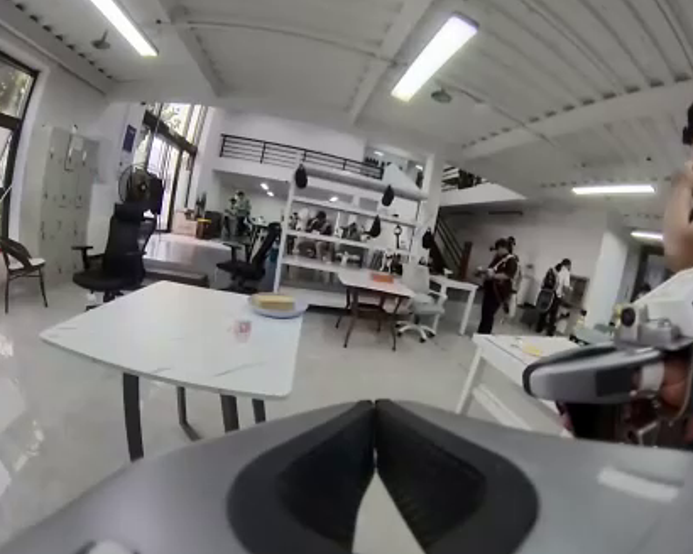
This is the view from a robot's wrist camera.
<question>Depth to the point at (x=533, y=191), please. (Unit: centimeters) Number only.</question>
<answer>417.3</answer>
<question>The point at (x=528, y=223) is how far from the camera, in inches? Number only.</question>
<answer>206.8</answer>
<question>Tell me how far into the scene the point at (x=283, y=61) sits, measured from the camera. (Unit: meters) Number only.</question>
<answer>2.322</answer>
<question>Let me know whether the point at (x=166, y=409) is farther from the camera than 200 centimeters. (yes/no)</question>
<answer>no</answer>
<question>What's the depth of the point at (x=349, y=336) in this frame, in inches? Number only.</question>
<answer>98.9</answer>
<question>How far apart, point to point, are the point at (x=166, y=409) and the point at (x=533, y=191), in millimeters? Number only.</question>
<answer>6083</answer>
